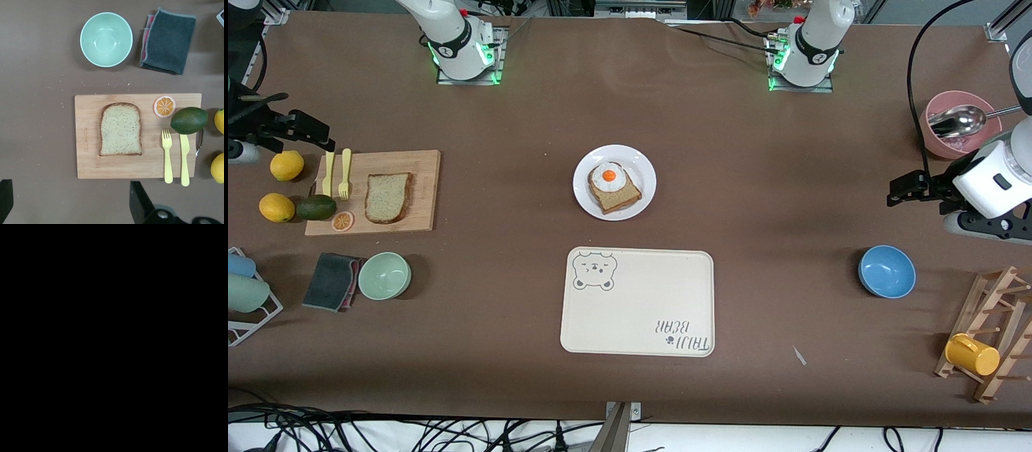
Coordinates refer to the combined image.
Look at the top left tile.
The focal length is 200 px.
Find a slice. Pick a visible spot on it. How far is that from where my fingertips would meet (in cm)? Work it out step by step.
Where the fingertips would meet: at (73, 185), depth ~ 16.4 cm
Slice: at (120, 128), depth ~ 52.0 cm
Forward = object depth - fingertip depth = 52.0 - 16.4 = 35.6 cm
Right of the fingertips ~ 9.9 cm
Down from the fingertips ~ -1.8 cm
Distance = sqrt(forward**2 + right**2 + down**2) = sqrt(35.6**2 + 9.9**2 + (-1.8)**2) = 37.0 cm
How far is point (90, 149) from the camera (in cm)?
55.1
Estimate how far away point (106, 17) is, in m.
0.454
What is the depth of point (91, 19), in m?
0.448
